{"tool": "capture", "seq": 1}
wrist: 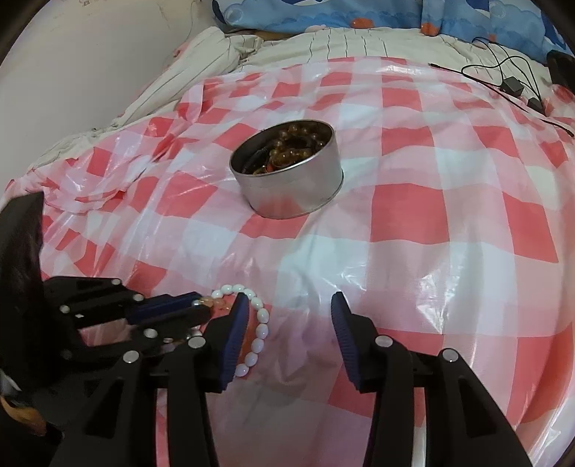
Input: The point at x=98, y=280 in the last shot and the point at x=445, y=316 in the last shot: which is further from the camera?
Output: the point at x=98, y=280 in the last shot
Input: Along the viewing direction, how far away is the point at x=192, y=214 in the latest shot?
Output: 21.2 centimeters
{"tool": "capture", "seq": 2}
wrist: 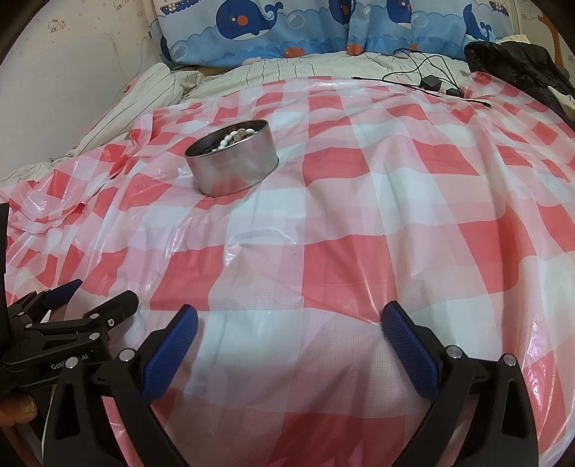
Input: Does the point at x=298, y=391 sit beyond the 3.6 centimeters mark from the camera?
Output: yes
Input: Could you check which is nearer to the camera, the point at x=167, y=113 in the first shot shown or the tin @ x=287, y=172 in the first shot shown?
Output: the tin @ x=287, y=172 in the first shot shown
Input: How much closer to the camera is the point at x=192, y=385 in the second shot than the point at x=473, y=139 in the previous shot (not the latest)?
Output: 6.4 centimeters
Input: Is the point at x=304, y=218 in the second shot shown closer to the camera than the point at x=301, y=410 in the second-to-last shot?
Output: no
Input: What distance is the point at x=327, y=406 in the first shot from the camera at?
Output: 9.5 centimeters
